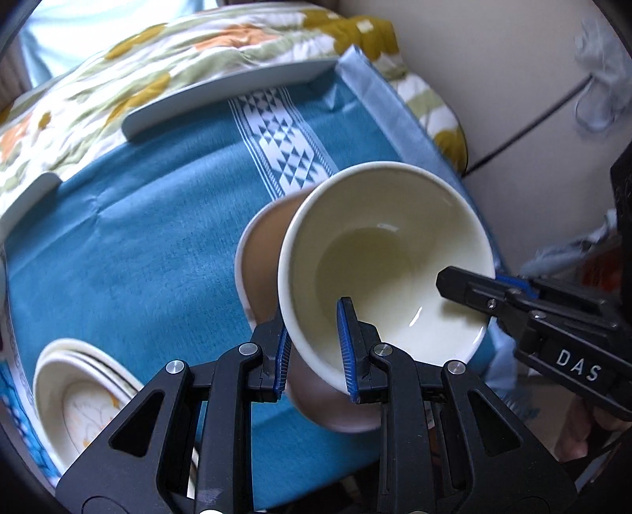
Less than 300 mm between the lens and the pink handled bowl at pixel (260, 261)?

Yes.

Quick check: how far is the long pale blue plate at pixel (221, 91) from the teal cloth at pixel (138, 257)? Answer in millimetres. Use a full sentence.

The real-world distance between the long pale blue plate at pixel (221, 91) and the teal cloth at pixel (138, 257) is approximately 195 mm.

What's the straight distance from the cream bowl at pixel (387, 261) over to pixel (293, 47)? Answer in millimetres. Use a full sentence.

The distance separating the cream bowl at pixel (387, 261) and pixel (293, 47) is roughly 706 mm.

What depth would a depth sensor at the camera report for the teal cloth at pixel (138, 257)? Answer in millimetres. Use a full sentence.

The teal cloth at pixel (138, 257) appears at a camera distance of 171 mm.

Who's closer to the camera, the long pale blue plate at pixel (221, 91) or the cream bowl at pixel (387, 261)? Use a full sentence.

Looking at the long pale blue plate at pixel (221, 91) and the cream bowl at pixel (387, 261), what sits nearer the lens is the cream bowl.

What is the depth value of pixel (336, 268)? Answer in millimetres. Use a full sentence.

Measured from the camera, pixel (336, 268) is 148 mm away.

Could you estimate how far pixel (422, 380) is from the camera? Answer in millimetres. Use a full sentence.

Measured from the camera, pixel (422, 380) is 66 mm away.

